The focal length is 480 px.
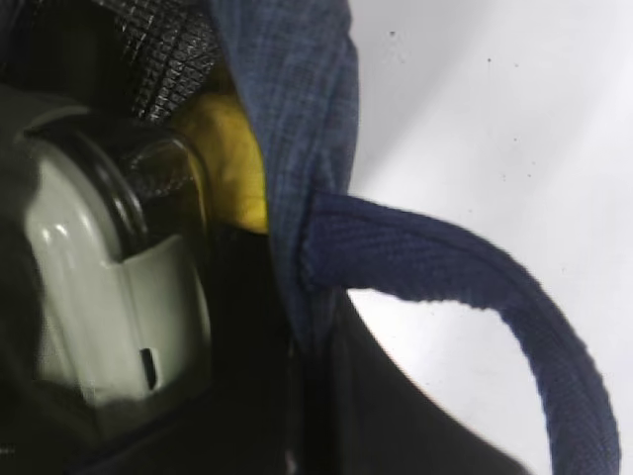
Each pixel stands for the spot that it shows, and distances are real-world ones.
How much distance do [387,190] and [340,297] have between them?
0.513ft

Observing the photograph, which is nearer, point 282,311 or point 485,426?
point 282,311

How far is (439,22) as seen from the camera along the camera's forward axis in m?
0.246

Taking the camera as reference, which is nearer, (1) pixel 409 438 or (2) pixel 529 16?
(1) pixel 409 438

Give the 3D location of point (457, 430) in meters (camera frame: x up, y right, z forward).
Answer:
(-0.029, 0.019, 0.066)

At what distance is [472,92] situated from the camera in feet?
0.821

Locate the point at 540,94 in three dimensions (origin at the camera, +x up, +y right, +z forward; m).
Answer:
(0.064, 0.113, 0.250)

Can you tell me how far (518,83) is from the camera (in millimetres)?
249

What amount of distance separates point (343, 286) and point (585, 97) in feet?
0.697

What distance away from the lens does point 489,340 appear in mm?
269

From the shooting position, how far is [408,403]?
2.87 inches

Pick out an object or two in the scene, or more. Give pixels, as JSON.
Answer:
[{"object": "lunch box", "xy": [108, 287]}, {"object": "yellow pear", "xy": [232, 162]}]

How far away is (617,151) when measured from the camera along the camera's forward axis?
254mm

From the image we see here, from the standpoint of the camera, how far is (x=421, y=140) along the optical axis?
0.254m

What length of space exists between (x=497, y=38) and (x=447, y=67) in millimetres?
28

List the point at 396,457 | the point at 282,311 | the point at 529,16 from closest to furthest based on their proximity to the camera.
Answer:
the point at 396,457, the point at 282,311, the point at 529,16

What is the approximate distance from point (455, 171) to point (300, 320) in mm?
182

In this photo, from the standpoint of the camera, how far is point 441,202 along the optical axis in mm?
258
